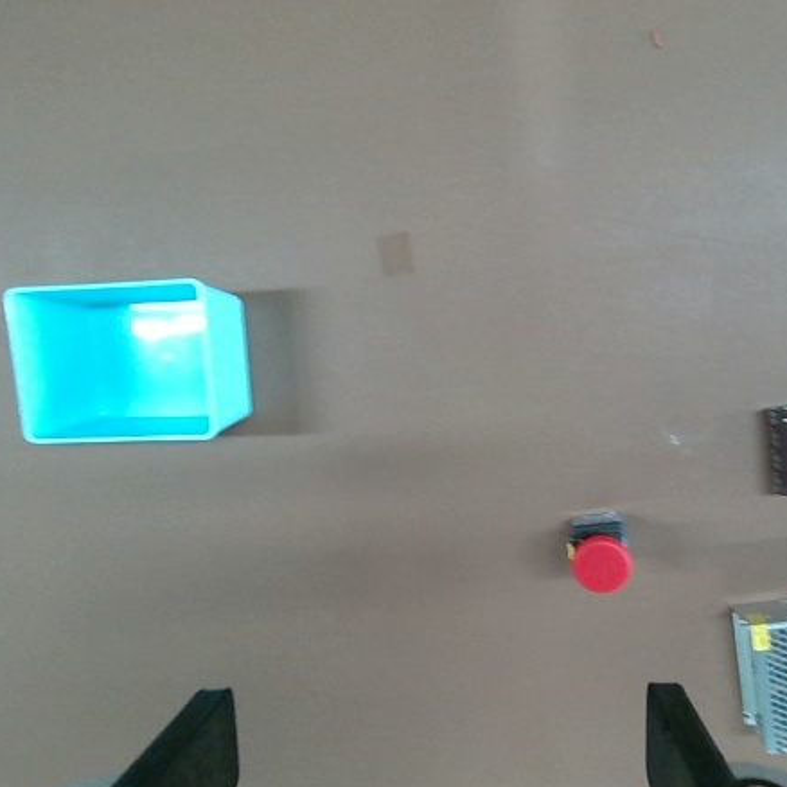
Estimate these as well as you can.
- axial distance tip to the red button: 285 mm
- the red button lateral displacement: right 82 mm
